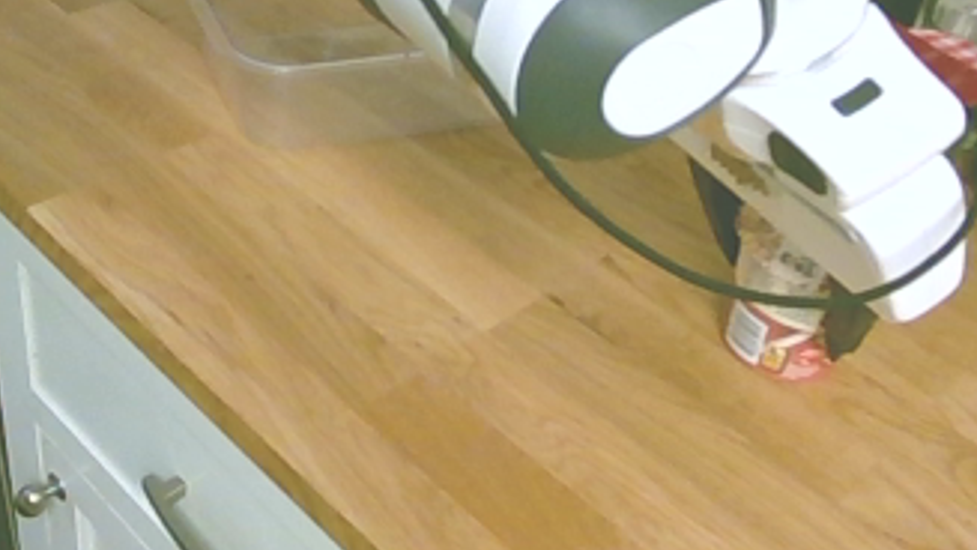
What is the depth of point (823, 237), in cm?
52.7
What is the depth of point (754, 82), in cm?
47.7
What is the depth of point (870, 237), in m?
0.474
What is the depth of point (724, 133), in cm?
50.5
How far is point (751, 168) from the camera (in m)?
0.557
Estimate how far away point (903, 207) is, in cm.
47.3
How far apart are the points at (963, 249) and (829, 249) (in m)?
0.056
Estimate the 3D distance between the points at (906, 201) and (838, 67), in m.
0.061
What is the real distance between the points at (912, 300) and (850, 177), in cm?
7.7
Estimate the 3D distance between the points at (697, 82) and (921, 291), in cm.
15.9
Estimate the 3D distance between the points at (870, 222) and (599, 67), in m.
0.153
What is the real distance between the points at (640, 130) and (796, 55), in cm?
8.7
